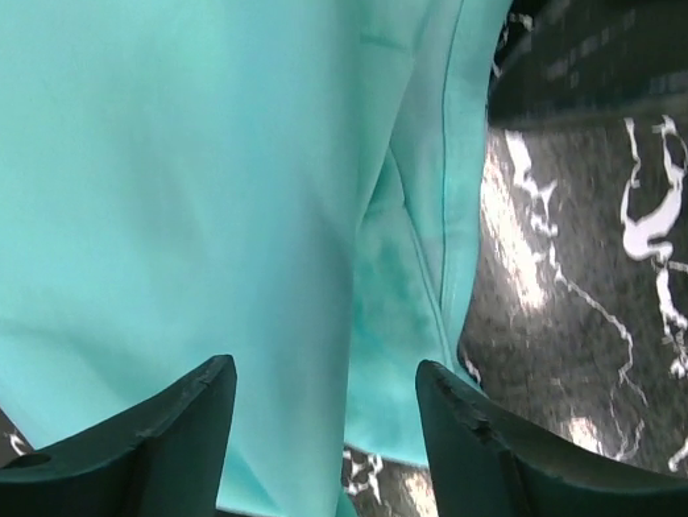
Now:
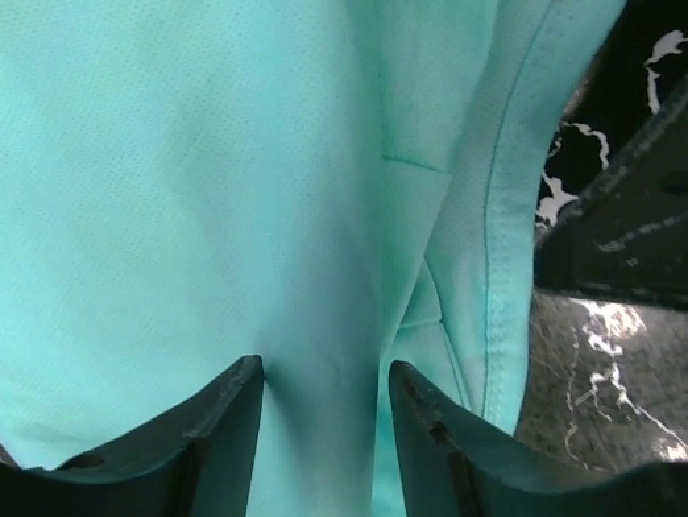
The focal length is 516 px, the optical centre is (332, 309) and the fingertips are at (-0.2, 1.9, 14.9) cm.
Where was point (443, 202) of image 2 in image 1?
[407, 86]
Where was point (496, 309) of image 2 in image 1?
[451, 193]
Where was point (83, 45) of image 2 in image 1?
out of view
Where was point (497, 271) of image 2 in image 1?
[453, 155]
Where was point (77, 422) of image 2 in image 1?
[43, 314]
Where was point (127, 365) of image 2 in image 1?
[102, 253]
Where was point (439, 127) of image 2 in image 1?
[408, 5]
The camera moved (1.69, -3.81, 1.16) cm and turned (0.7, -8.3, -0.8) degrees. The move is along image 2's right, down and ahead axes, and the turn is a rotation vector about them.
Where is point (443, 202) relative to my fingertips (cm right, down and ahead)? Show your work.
In image 1: (407, 86)
Lens distortion: small
Corrected for the turn = (407, 86) rotated by (-0.7, 8.3, 0.8) degrees = (488, 88)
Parallax in y = 88 - 202 = -114 px
Pixels from centre = 88 - 309 = -221 px
Depth = (focal length * move down - pixels from centre * move ahead) / parallax = (516 * (-3.81) - (-221) * 1.16) / (-114) = (-1965.96 - (-256.36)) / (-114) = -1709.6 / (-114) = 15.0 cm
Right of the camera = (x - centre x) * depth / focal length = (443 - 332) * 15.0 / 516 = 3.2 cm
Down from the camera = (y - centre y) * depth / focal length = (202 - 309) * 15.0 / 516 = -3.1 cm
From the fingertips = (right, down, depth) - fingertips = (3.2, -3.1, 15.0) - (-0.2, 1.9, 14.9) = (3.4, -5.0, 0.1) cm
Between the fingers? no
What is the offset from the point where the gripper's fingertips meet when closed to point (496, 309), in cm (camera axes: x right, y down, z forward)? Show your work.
In image 1: (451, 193)
Lens distortion: small
Corrected for the turn = (451, 193) rotated by (-0.7, 8.3, 0.8) degrees = (534, 197)
Parallax in y = 197 - 309 = -112 px
Pixels from centre = 197 - 309 = -112 px
Depth = (focal length * move down - pixels from centre * move ahead) / parallax = (516 * (-3.81) - (-112) * 1.16) / (-112) = (-1965.96 - (-129.92)) / (-112) = -1836.04 / (-112) = 16.4 cm
Right of the camera = (x - centre x) * depth / focal length = (496 - 332) * 16.4 / 516 = 5.2 cm
Down from the camera = (y - centre y) * depth / focal length = (309 - 309) * 16.4 / 516 = 0.0 cm
From the fingertips = (right, down, depth) - fingertips = (5.2, 0.0, 16.4) - (-0.2, 1.9, 14.9) = (5.4, -1.9, 1.5) cm
Between the fingers? no
